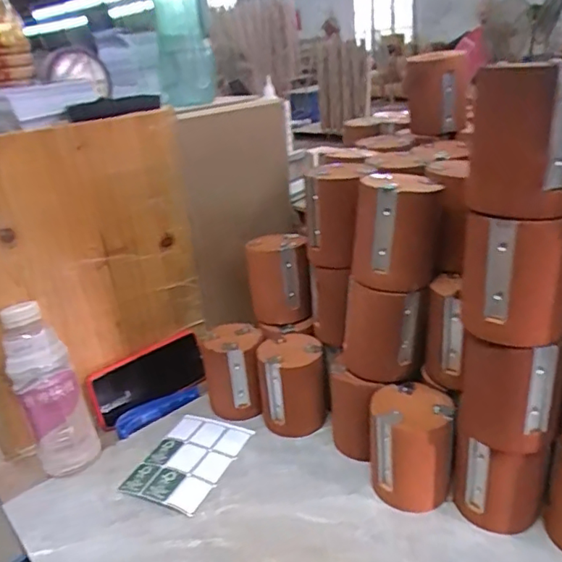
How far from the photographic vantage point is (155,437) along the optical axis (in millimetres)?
648

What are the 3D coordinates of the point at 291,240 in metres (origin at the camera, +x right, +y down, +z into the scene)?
(0.014, -0.052, 0.683)

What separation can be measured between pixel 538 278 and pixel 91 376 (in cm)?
53.6

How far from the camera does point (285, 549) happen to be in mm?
487

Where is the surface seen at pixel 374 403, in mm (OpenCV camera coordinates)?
(92, 121, 520)

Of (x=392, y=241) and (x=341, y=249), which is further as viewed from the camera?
(x=341, y=249)

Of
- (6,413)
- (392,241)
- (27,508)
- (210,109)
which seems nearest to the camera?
(392,241)

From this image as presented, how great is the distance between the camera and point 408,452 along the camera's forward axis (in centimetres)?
49.2

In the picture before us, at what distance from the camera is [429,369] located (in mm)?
548

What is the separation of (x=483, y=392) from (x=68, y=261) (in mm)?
474

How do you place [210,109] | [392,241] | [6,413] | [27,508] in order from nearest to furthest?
[392,241] → [27,508] → [6,413] → [210,109]

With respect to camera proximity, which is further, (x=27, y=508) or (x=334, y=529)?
(x=27, y=508)

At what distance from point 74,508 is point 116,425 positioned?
129 millimetres

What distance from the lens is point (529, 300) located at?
390 mm

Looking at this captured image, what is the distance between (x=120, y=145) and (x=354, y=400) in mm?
397

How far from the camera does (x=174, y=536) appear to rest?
1.683 ft

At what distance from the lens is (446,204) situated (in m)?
0.50

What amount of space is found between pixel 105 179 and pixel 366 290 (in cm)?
32.9

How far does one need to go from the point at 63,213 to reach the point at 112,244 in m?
0.08

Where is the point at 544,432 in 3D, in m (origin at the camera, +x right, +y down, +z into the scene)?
(0.217, 0.124, 0.435)

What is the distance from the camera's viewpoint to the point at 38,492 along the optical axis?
58.0cm

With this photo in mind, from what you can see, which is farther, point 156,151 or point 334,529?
point 156,151

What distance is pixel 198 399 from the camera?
0.72 m
